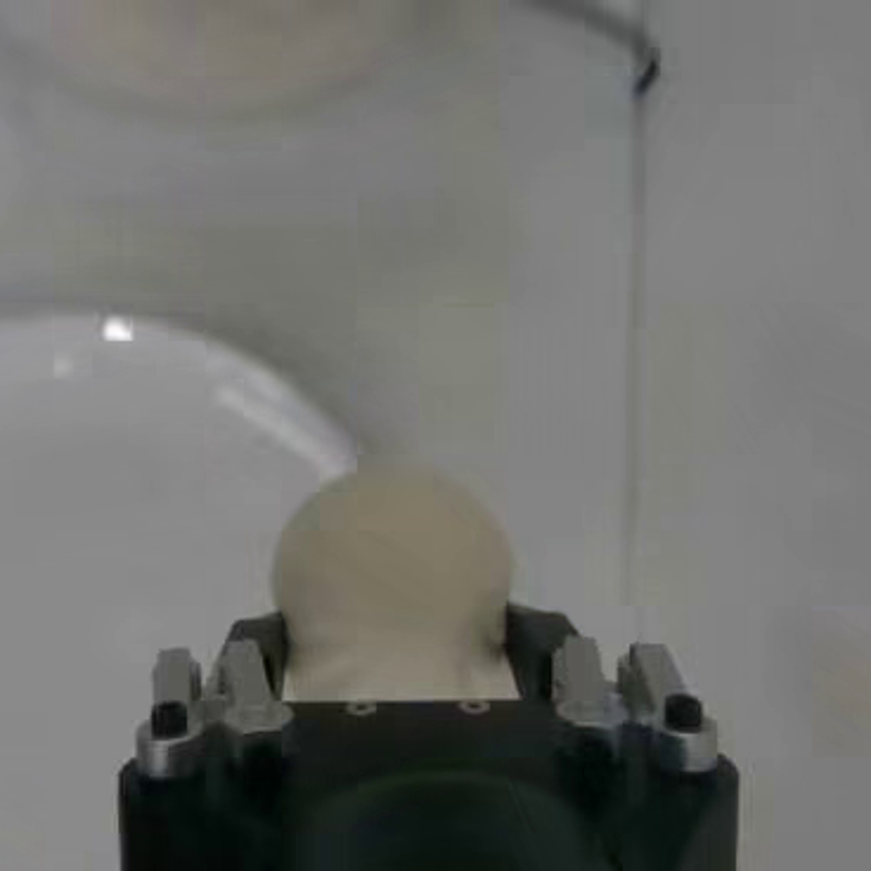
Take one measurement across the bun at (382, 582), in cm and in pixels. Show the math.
True size ≈ 7.0 cm
Edge pixels: (273, 584), (509, 581)
Apparent size = sqrt((509 - 273)^2 + (584 - 581)^2) = 236 px
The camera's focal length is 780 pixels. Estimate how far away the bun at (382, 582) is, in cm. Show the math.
Distance from the camera = focal length * true size / apparent size = 780 * 7.0 / 236 = 23.1 cm
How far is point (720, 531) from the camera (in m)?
0.441
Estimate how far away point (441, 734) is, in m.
0.151
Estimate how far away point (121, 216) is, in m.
0.393
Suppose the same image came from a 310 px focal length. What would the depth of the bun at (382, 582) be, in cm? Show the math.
Distance from the camera = focal length * true size / apparent size = 310 * 7.0 / 236 = 9.2 cm
